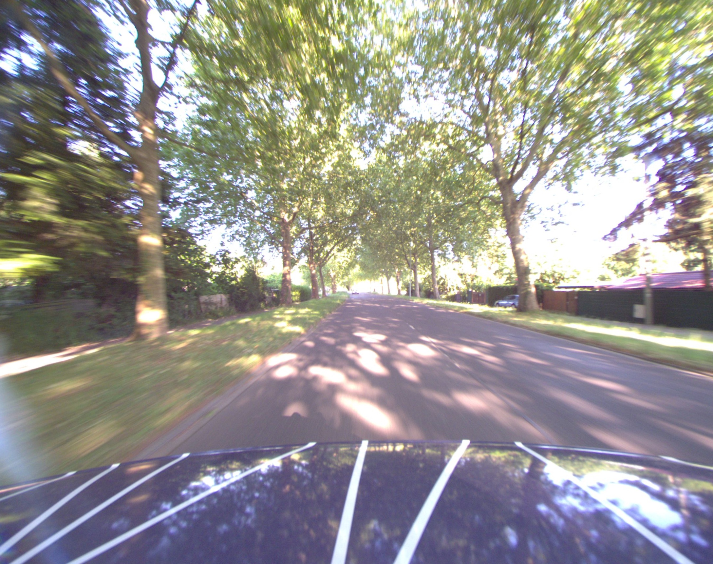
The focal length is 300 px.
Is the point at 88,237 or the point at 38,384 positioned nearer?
the point at 38,384

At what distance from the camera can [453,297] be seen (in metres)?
44.7

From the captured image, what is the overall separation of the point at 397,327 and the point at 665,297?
1308 cm

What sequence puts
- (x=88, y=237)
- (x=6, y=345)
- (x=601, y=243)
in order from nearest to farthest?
(x=88, y=237)
(x=6, y=345)
(x=601, y=243)

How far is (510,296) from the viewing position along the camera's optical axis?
2613 cm

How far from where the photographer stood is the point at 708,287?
12757 mm

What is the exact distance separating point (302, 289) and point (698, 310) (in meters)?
46.8

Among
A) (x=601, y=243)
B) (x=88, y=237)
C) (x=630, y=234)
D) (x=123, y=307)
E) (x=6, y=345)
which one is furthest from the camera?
(x=601, y=243)

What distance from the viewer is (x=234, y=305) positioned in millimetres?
24758

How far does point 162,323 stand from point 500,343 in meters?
9.32

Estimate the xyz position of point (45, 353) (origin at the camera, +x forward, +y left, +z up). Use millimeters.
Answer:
(10135, 10272, -2377)

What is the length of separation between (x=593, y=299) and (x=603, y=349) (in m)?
14.4

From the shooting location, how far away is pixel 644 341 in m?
8.49

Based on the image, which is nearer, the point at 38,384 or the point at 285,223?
the point at 38,384

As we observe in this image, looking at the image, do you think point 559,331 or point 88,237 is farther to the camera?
point 559,331

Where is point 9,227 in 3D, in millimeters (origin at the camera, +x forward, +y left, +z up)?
(7121, 7933, 1230)

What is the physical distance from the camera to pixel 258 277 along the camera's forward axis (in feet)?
102

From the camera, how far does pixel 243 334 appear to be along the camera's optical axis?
9.55 metres

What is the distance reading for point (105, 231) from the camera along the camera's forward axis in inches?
285

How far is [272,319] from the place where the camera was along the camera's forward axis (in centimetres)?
1383

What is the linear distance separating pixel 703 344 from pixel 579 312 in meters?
12.3

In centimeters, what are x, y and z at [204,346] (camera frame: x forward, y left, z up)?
(761, 383, -164)

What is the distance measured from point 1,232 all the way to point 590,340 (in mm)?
13955
